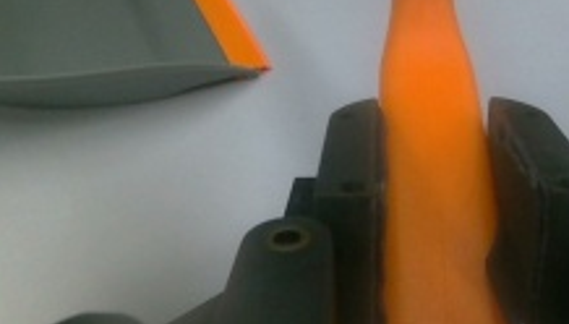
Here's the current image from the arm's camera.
farther from viewpoint point (186, 241) vs point (338, 6) - point (338, 6)
closest to lens, point (19, 11) or point (58, 142) - point (58, 142)
distance from point (186, 241) to point (11, 165) - 73 mm
spatial distance point (471, 131) to point (19, 11) - 242 mm
camera-to-point (11, 165) distance - 217 mm
